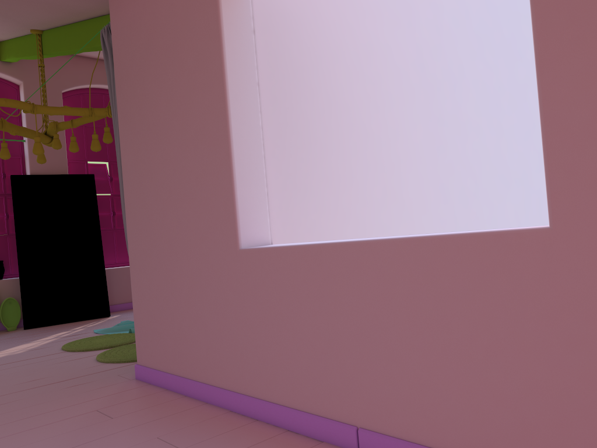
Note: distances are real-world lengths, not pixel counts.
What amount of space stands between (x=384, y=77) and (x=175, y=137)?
170 cm

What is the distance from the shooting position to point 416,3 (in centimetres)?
435

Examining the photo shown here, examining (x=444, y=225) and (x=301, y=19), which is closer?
(x=301, y=19)

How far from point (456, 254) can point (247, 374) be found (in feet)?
4.87

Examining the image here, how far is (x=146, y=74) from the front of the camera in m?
3.55

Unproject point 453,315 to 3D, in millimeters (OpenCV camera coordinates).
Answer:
(569, 313, 1900)

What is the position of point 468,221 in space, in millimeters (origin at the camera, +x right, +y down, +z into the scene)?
(1542, -78, 4690)

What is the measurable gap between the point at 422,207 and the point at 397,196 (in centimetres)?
34

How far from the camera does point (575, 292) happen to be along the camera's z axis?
159 centimetres

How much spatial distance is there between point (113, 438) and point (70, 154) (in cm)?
660

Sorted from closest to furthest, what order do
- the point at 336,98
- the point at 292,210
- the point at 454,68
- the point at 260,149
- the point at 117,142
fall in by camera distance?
1. the point at 260,149
2. the point at 292,210
3. the point at 336,98
4. the point at 117,142
5. the point at 454,68

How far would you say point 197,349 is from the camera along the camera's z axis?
3.23 m

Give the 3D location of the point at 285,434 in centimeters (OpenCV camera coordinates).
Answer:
(-6, 101, 256)

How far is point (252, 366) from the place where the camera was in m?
2.82

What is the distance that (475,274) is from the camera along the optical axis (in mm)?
1828

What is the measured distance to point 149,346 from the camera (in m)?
3.72

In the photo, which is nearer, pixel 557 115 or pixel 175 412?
pixel 557 115

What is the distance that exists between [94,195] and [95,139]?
304 centimetres

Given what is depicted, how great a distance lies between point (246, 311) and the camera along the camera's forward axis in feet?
9.30

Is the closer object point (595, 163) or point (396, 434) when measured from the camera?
point (595, 163)

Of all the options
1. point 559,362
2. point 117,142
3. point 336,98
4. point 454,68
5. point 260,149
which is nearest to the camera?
point 559,362

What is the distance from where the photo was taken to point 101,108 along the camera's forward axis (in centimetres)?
529

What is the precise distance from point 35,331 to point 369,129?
545 centimetres
